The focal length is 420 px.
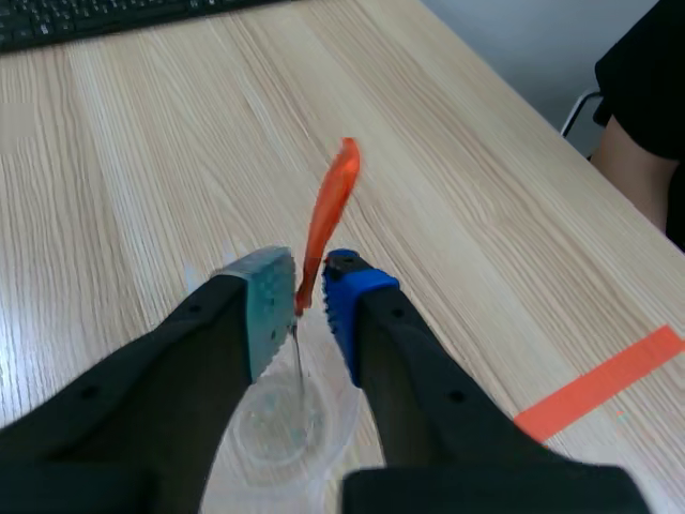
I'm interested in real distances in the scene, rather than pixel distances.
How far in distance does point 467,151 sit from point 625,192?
18.6 cm

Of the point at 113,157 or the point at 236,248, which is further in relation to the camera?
the point at 113,157

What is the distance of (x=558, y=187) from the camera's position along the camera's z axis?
0.370 meters

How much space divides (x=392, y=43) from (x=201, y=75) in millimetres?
210

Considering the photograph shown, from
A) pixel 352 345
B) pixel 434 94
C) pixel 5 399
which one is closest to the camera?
pixel 352 345

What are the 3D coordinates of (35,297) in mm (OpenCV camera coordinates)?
(-222, 30, 293)

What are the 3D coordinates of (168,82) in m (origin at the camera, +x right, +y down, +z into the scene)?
(-0.179, -0.171, 0.413)

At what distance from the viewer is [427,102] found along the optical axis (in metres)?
0.419

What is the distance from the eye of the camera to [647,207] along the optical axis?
42.9 cm

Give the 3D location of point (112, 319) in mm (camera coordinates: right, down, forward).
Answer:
(-163, 45, 288)

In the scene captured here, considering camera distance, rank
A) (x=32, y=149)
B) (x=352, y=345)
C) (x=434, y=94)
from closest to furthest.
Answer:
1. (x=352, y=345)
2. (x=32, y=149)
3. (x=434, y=94)

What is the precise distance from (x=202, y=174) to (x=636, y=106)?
418 mm

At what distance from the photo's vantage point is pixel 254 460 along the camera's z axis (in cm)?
24.7

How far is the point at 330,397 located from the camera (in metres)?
0.269

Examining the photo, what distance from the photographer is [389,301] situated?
3.69 inches

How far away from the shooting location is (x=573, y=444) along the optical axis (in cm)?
26.2

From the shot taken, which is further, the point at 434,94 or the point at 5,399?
the point at 434,94

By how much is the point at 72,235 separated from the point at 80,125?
0.400 feet

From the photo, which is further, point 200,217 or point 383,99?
point 383,99

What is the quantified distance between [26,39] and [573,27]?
2.298 ft

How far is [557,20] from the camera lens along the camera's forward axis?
0.615 metres

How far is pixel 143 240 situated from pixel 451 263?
238 mm

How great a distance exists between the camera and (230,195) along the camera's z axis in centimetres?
34.8
